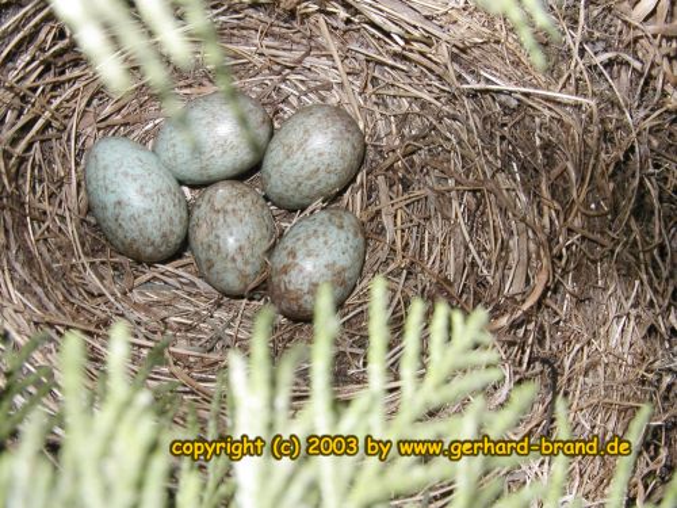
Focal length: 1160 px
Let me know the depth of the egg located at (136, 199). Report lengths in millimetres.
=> I'd estimate 239 mm.
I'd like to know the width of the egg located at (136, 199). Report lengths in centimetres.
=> Best guess: 1.8 cm.
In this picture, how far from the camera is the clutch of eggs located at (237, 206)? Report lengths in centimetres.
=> The camera is 24.6 cm from the clutch of eggs located at (237, 206).
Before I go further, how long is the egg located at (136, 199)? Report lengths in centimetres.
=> 2.8 cm end to end.
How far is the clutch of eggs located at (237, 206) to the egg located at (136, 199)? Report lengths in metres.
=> Looks like 0.022 m.
